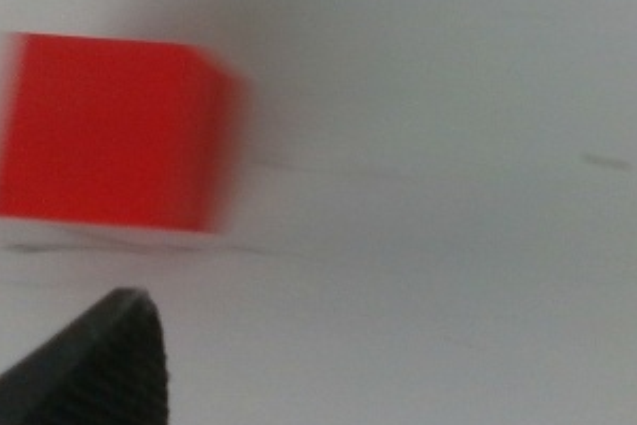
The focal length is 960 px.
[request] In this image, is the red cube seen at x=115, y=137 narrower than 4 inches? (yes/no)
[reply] yes
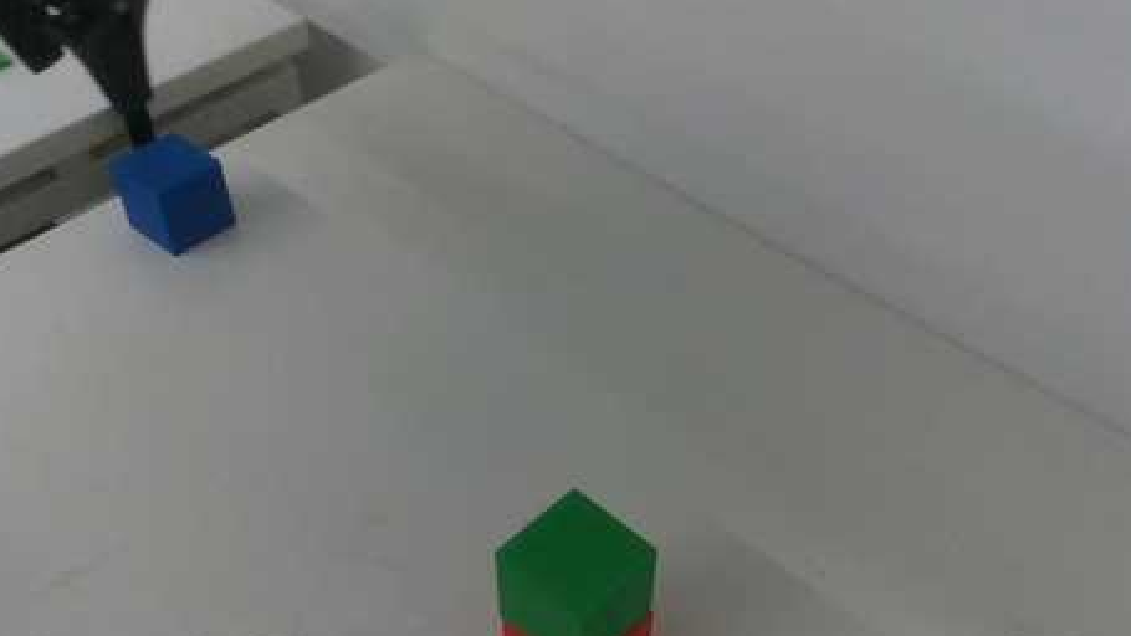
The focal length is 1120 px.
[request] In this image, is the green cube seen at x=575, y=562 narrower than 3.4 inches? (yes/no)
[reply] yes
